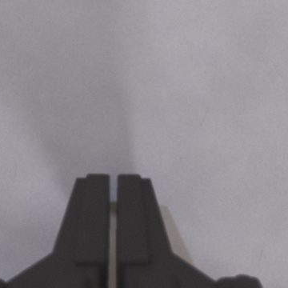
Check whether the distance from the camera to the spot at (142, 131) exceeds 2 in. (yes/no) yes
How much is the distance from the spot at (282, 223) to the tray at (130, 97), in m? 0.064 m
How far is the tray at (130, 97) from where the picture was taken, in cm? 9.7 cm
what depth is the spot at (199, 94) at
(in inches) 3.9 in
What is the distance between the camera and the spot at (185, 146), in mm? 101 mm
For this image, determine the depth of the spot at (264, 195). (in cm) 10.7 cm
